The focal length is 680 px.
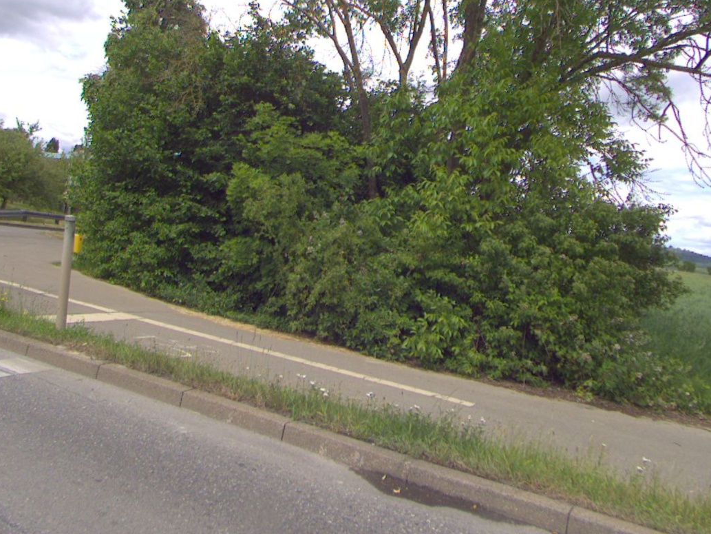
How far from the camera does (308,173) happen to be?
1195 cm

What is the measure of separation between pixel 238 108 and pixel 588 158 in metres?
6.61

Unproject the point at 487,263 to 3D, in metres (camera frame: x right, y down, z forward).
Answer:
(2.00, -0.06, 10.45)

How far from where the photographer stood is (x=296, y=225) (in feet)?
37.1

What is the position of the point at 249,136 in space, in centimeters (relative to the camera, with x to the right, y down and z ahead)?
(-233, -278, 1476)

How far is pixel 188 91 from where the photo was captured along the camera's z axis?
13.1 m

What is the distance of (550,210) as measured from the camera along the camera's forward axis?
10727 millimetres

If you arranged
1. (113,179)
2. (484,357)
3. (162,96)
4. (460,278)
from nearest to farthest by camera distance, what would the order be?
(484,357), (460,278), (162,96), (113,179)

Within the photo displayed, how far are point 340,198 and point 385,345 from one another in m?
3.58

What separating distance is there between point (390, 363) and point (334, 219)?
8.25 ft

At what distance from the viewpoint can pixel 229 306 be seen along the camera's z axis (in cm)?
1234

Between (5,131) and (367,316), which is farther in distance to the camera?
(5,131)

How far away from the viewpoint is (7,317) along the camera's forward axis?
26.1ft

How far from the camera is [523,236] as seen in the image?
416 inches

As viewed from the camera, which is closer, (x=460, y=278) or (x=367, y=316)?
(x=367, y=316)

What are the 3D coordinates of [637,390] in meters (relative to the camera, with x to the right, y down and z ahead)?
(4.01, 1.69, 10.02)

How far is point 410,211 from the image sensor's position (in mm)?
12953

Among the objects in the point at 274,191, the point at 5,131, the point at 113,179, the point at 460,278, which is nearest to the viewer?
the point at 274,191

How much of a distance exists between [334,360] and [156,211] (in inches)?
206

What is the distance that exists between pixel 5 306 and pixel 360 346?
514 centimetres

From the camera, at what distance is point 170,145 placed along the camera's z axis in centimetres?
1380

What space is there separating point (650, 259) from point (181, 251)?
324 inches

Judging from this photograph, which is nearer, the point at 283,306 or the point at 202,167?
the point at 283,306
